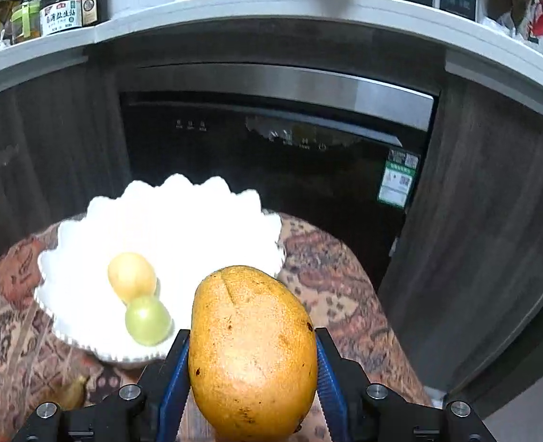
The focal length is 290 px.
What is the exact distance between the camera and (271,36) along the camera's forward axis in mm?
371

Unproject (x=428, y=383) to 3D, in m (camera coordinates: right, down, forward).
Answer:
(0.415, 0.400, 0.594)

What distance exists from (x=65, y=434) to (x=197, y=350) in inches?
2.08

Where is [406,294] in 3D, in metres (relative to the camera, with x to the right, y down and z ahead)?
(0.255, 0.130, 0.497)

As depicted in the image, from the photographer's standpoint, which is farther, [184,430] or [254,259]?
[254,259]

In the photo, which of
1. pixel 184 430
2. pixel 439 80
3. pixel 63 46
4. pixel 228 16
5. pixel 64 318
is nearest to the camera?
pixel 184 430

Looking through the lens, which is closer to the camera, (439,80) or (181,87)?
(439,80)

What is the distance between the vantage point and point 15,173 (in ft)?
1.318

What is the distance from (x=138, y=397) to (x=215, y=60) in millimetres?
483

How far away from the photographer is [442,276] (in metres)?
0.445

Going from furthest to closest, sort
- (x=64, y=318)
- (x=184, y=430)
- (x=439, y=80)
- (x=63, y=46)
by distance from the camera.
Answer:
(x=63, y=46) > (x=439, y=80) > (x=64, y=318) > (x=184, y=430)

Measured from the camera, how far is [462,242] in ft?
1.312

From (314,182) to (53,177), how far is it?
0.527 meters

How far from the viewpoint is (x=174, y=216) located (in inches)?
15.68

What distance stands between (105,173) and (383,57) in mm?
632

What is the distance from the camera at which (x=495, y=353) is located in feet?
1.486

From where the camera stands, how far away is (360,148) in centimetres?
40.8

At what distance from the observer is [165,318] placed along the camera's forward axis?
0.834 feet

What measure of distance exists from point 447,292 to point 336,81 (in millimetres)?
396

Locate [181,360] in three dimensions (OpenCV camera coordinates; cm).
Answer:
(-3.0, 4.6, 8.6)

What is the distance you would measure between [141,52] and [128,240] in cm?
37.5

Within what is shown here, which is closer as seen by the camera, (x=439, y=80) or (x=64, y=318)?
(x=64, y=318)

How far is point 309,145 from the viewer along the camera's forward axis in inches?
17.44
